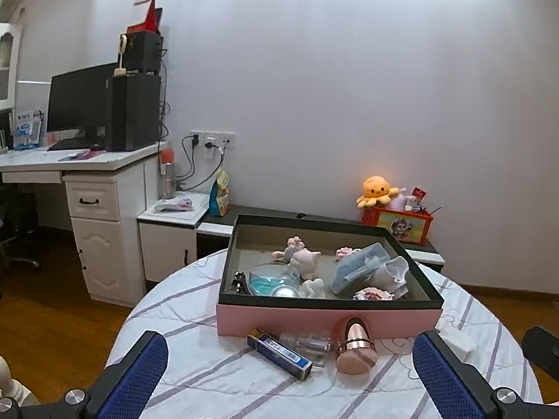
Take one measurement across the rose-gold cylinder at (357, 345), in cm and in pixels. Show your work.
True size ≈ 4.0 cm
Endpoints: (336, 347), (374, 344)
Size in pixels = √((374 - 336)² + (347 - 344)²) = 38 px
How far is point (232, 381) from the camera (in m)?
0.270
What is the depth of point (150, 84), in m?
1.159
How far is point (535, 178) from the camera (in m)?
1.409
